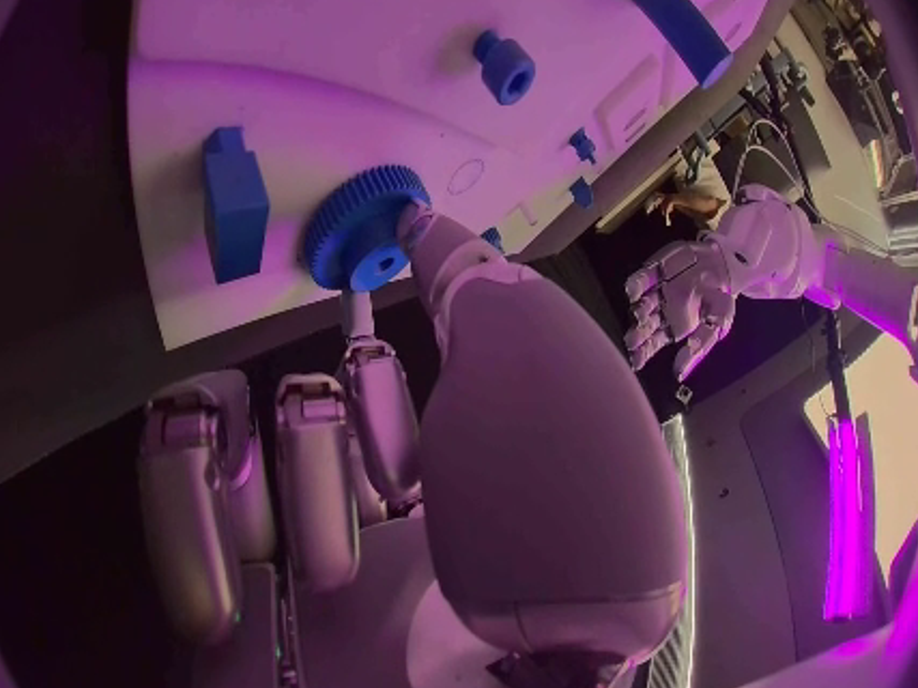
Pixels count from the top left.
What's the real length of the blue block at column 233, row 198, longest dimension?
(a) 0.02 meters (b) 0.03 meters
b
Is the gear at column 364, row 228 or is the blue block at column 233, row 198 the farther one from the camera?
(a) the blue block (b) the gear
b
